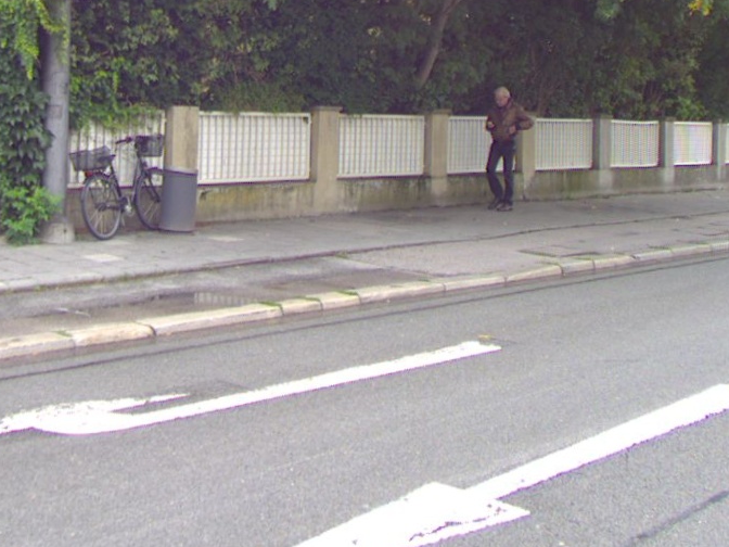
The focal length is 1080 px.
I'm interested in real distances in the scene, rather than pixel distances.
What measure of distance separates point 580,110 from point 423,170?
17.2 ft

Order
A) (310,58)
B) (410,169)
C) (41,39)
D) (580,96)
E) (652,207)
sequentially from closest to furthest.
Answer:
(41,39), (310,58), (410,169), (652,207), (580,96)

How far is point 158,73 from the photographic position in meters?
12.7

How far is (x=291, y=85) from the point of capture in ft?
48.6

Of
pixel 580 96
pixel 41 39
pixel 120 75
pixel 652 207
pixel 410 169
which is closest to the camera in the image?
pixel 41 39

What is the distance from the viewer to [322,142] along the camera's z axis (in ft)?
50.2

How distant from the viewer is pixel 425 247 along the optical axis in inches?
509

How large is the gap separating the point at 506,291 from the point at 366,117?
6.19m

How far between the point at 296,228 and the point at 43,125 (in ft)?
12.1

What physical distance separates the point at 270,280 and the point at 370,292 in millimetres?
944

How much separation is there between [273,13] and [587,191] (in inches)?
355

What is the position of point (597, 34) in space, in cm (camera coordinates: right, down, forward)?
(415, -420, 2053)

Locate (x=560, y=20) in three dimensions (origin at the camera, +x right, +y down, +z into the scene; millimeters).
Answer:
(3474, -4405, 20216)

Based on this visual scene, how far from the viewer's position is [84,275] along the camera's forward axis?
30.8 feet

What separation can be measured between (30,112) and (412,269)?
4.28m

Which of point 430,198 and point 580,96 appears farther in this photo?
point 580,96

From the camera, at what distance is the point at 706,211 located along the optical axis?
19875 millimetres

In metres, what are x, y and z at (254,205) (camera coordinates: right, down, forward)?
(-1.45, -0.84, 14.30)

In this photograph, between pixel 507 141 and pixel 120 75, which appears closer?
pixel 120 75

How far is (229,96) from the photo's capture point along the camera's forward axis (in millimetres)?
14018

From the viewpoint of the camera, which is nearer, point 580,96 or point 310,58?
point 310,58

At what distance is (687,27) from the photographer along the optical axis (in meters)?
23.7

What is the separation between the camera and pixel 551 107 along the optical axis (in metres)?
20.7
